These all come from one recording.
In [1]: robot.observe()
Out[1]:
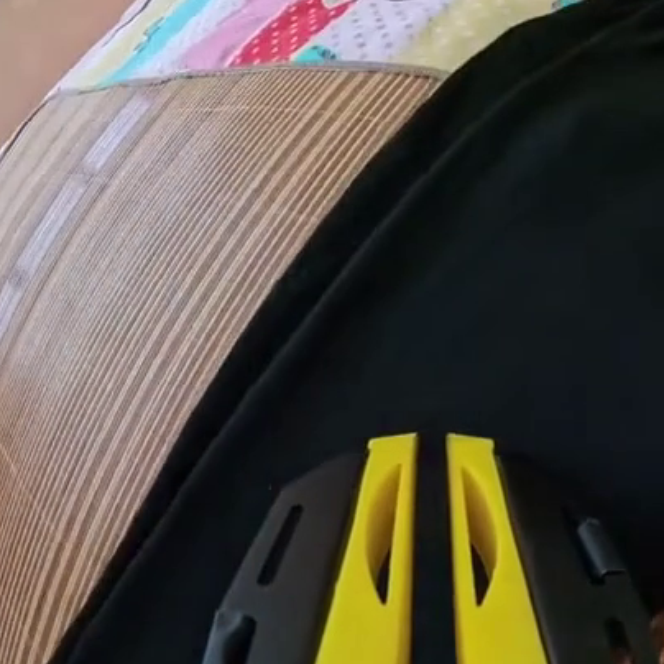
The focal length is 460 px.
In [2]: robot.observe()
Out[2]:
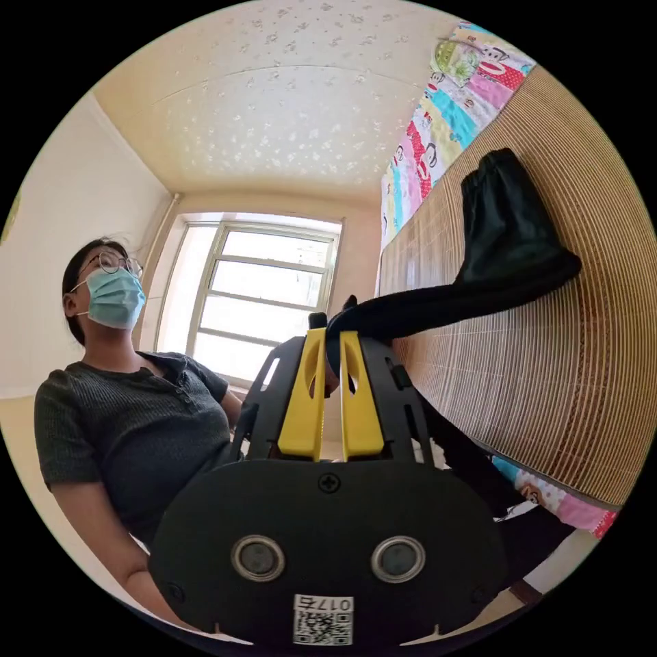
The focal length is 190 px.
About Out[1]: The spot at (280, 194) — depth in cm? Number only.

32.2

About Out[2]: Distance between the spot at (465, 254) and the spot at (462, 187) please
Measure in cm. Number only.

20.5

